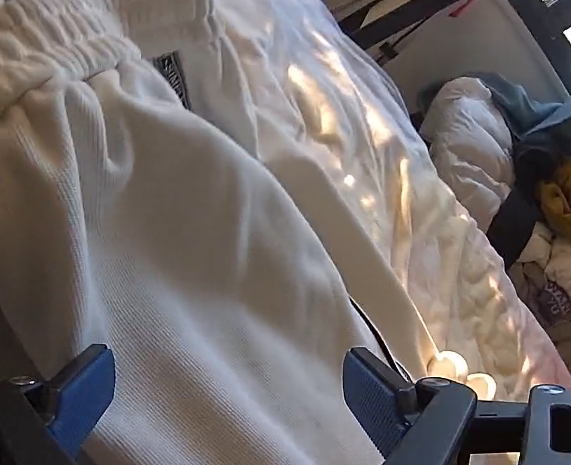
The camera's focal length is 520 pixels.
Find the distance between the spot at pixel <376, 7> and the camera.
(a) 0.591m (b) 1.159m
(b) 1.159m
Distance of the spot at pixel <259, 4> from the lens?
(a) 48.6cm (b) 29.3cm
(a) 48.6cm
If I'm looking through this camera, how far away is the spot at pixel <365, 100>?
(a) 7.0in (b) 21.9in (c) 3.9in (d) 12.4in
(b) 21.9in
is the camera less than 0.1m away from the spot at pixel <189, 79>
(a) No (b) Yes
(a) No
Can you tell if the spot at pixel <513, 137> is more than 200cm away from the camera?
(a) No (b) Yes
(a) No
